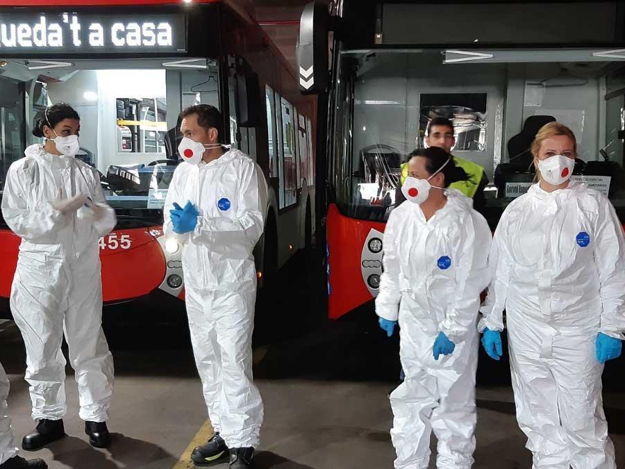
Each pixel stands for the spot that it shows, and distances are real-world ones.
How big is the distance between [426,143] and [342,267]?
41.2 inches

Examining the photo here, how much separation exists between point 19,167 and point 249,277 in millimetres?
1467

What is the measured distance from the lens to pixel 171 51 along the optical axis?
15.8 ft

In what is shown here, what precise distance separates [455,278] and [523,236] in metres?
0.36

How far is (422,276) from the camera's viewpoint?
3.20m

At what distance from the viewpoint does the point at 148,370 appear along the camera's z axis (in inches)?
211

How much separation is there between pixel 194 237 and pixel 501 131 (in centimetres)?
291

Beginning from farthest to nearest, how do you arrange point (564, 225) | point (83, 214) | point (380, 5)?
point (380, 5) > point (83, 214) > point (564, 225)

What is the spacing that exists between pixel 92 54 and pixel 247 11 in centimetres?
178

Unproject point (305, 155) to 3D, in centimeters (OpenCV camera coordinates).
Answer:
(-10, -117, 1004)

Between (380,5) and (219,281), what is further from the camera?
(380,5)

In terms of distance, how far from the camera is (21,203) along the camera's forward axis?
375 cm

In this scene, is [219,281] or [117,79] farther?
[117,79]

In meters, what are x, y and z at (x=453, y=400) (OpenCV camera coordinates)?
(0.66, 0.78, 3.24)

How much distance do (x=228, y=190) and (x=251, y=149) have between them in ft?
7.44

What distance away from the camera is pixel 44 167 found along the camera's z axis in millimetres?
3797

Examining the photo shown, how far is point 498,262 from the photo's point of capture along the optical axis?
3.30 meters

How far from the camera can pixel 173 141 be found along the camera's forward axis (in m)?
5.04

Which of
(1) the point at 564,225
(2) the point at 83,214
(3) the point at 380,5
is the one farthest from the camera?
(3) the point at 380,5

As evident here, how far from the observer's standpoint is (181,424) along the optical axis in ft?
14.1

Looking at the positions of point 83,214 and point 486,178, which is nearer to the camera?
point 83,214

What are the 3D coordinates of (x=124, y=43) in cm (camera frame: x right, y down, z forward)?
(-135, -137, 481)

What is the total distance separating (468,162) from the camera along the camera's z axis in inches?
186
